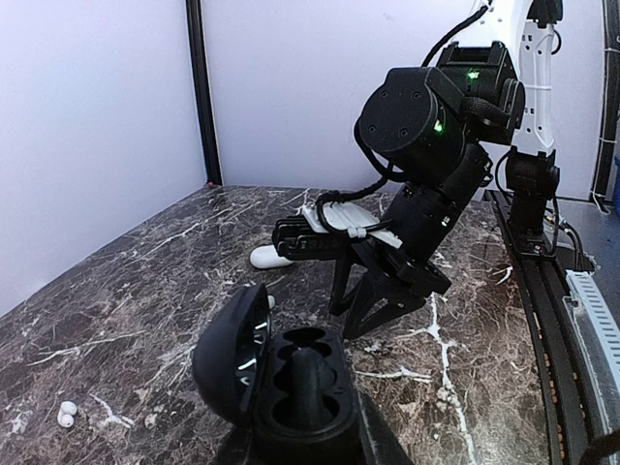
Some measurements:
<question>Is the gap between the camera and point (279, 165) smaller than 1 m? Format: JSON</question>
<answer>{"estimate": true}</answer>
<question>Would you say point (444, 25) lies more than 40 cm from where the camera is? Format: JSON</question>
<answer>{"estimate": true}</answer>
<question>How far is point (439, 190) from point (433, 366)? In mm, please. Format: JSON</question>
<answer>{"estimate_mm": 163}</answer>
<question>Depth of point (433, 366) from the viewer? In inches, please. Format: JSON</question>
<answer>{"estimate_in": 10.9}</answer>
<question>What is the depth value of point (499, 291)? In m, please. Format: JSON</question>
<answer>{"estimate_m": 0.362}</answer>
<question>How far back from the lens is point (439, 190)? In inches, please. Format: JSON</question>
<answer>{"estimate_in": 9.5}</answer>
